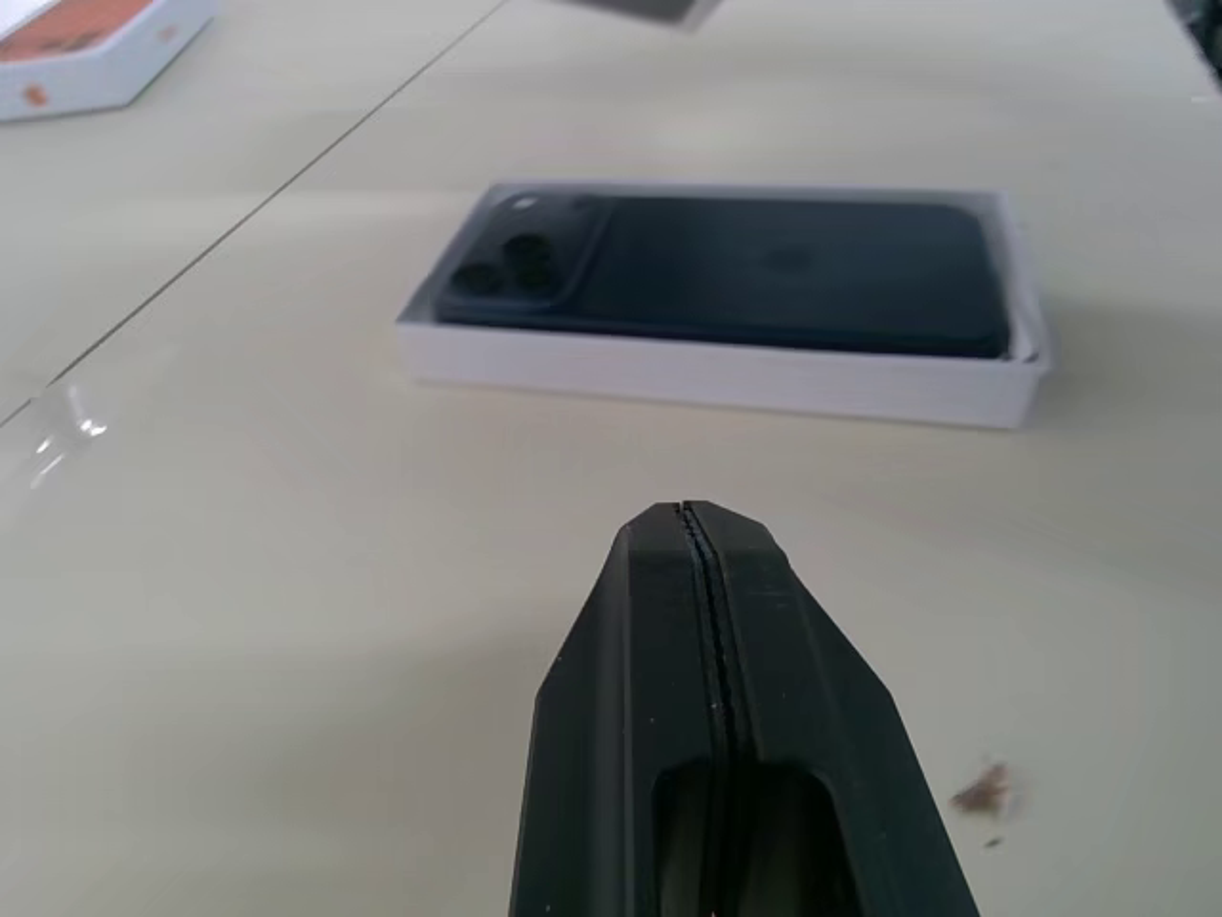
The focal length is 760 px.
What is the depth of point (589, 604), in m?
0.077
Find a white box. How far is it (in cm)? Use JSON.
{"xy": [736, 377], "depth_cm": 19.8}
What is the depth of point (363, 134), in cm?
37.0
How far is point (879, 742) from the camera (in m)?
0.061
